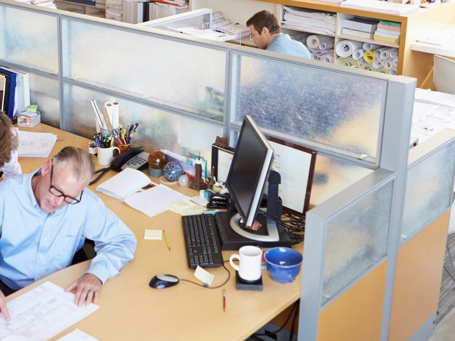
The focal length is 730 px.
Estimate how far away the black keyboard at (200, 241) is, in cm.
262.1
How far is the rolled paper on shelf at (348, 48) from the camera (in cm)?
557.4
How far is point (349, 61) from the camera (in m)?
5.602
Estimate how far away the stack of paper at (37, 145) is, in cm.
350.4
